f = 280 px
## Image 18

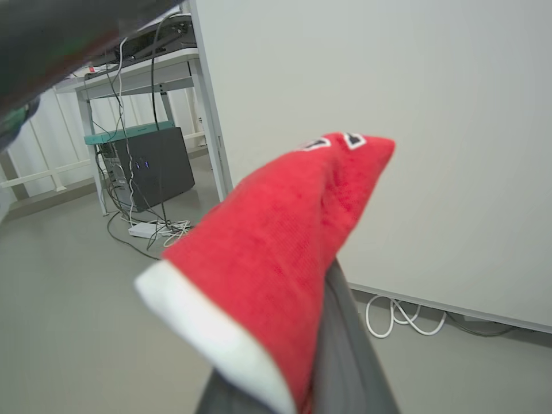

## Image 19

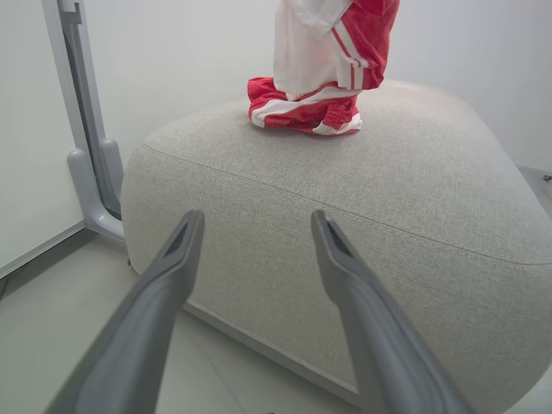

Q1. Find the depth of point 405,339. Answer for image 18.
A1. About 68.9 centimeters

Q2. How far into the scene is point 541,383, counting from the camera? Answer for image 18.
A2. About 51.9 centimeters

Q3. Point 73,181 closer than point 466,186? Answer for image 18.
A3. No

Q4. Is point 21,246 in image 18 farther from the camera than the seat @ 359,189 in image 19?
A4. Yes

